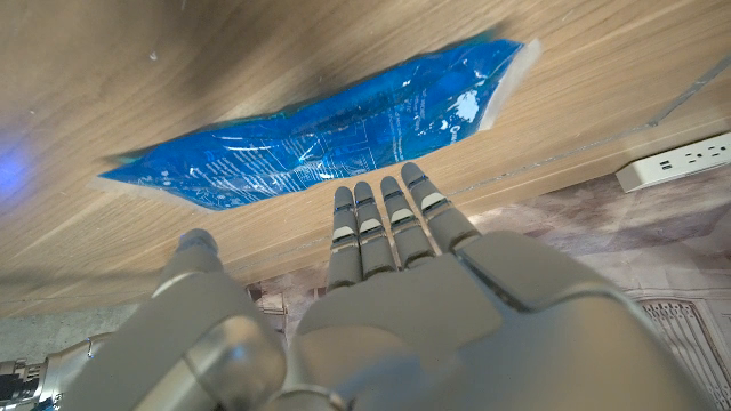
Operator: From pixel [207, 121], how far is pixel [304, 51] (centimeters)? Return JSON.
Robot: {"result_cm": 7.9}
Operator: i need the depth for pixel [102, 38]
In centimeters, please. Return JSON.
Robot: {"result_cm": 10.8}
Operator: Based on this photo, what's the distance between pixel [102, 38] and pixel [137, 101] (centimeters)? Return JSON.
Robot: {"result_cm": 3.6}
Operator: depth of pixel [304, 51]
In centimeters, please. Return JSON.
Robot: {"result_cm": 13.3}
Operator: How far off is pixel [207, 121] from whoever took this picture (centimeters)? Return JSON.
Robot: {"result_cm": 16.4}
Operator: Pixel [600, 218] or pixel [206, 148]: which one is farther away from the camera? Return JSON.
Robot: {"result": "pixel [600, 218]"}
